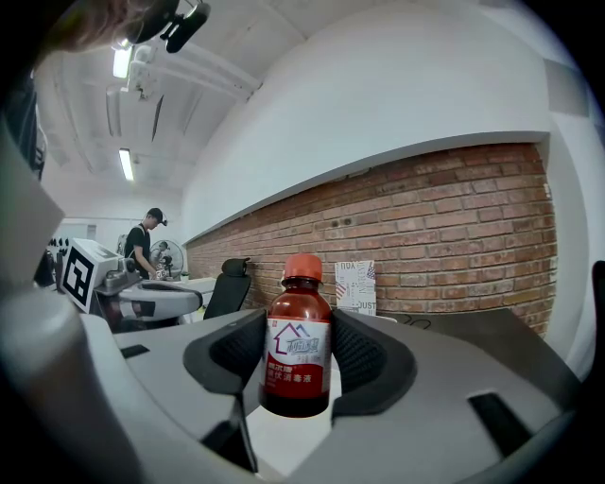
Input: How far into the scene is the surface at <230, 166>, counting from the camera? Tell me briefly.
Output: It's 4.3 ft away.
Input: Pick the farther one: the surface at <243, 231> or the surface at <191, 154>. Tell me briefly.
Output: That's the surface at <191, 154>.
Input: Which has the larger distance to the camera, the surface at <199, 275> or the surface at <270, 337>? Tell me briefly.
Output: The surface at <199, 275> is farther.
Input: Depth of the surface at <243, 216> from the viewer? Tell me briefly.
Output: Approximately 4.4 ft.
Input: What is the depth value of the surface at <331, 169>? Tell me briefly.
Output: Roughly 2.0 ft.
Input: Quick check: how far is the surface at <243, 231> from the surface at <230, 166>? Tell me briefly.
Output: Around 2.3 ft, point to point.
